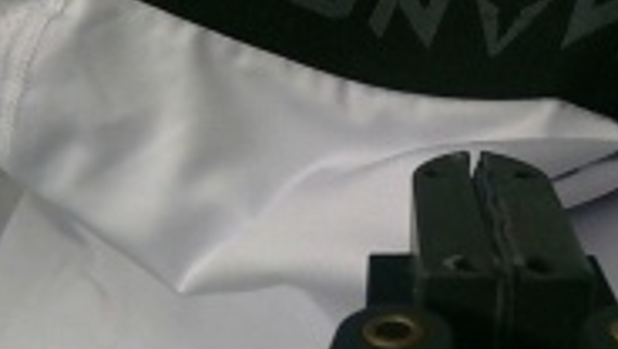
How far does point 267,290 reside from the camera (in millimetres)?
202

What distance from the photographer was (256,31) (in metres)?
0.16

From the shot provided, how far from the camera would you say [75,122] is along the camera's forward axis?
16.9 centimetres

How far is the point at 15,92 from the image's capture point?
172 mm

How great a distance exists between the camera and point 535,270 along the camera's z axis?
0.07 m

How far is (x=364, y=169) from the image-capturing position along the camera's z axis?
0.14 metres

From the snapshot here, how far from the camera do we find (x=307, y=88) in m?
0.15

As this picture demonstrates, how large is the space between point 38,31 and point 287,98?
6.0 centimetres

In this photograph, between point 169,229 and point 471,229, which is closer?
point 471,229

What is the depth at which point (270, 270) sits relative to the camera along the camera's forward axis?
5.53 inches

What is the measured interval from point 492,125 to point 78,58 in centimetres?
9.5

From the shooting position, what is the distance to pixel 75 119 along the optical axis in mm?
169

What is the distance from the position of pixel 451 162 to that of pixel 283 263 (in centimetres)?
4.7

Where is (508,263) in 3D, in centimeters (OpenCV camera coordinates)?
(2.1, 0.9, 7.5)

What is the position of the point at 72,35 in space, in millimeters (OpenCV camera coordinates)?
(-51, -31, 167)

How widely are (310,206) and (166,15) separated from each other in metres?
0.06

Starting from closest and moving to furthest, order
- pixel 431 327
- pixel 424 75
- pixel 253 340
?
pixel 431 327
pixel 424 75
pixel 253 340

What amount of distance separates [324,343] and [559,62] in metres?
0.09

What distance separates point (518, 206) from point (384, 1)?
0.09m

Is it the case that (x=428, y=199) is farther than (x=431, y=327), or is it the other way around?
(x=428, y=199)

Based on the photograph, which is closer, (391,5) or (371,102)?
(371,102)

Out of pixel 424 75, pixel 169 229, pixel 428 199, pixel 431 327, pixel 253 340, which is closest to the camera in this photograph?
pixel 431 327

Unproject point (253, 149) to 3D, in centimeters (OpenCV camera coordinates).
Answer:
(-1.1, -0.5, 15.0)
